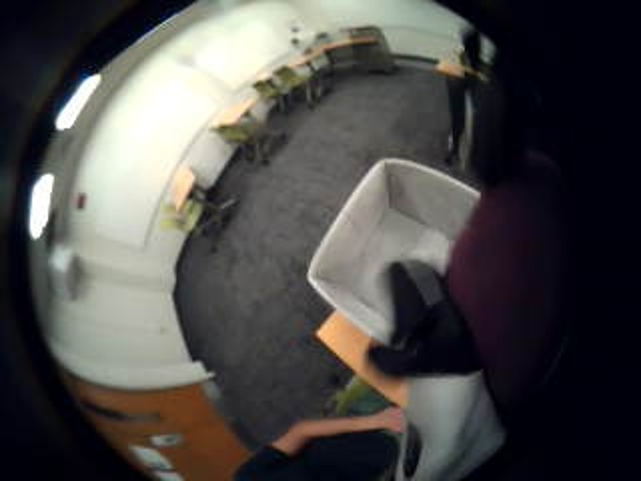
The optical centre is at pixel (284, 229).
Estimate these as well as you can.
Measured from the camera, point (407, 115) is 113.1 centimeters away.
